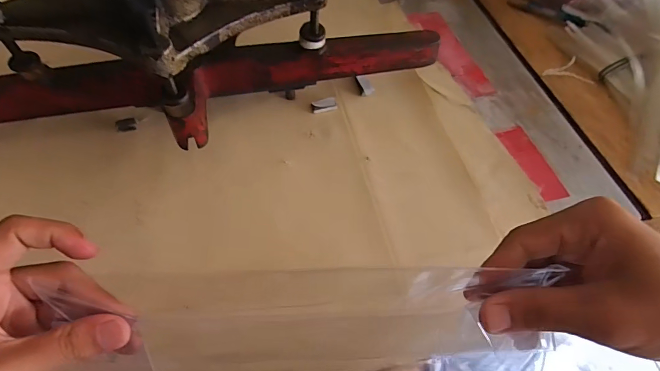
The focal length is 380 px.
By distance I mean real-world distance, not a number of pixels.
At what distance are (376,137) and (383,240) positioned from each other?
0.380ft

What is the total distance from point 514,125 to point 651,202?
14.3cm

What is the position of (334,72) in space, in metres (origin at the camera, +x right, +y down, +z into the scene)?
(0.005, -0.115, 0.385)

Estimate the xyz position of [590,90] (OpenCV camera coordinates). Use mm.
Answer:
(313, -115, 455)

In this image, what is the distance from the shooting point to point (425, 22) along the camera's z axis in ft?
1.697

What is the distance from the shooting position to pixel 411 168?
36.9 centimetres

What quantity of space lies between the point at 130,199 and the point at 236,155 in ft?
0.335

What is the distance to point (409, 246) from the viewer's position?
32.3 cm

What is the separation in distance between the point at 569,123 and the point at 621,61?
0.395 feet

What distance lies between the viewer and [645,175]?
1.250 feet

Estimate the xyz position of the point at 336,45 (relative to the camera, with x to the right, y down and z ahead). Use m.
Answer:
(0.007, -0.138, 0.373)

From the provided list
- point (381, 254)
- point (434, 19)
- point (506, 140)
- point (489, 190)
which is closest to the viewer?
point (381, 254)

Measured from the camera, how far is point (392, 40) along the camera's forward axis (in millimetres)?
381

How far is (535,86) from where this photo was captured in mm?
453

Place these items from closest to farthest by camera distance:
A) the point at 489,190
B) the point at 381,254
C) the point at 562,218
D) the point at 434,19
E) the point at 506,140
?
the point at 562,218
the point at 381,254
the point at 489,190
the point at 506,140
the point at 434,19

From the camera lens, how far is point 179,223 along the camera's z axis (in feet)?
1.070

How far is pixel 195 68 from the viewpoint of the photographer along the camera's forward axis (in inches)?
13.49

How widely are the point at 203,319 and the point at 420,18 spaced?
46.6 cm

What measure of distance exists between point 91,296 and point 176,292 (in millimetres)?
79

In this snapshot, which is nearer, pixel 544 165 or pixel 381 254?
pixel 381 254

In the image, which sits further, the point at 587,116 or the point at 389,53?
the point at 587,116

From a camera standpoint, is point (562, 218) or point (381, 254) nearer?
point (562, 218)

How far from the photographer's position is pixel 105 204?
0.340 meters
